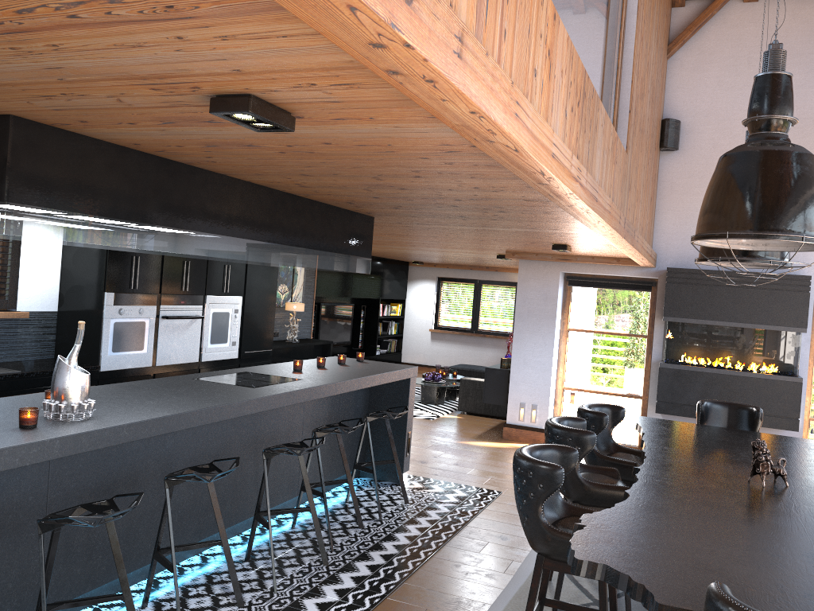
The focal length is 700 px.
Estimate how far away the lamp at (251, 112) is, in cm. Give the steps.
Opposite edges: (211, 98), (294, 131)
Physical size ~ 28.9 cm
Size in pixels = sqrt((294 - 211)**2 + (131 - 98)**2) = 89 px
Depth = focal length * physical size / size in pixels = 700 * 28.9 / 89 = 227.3 cm
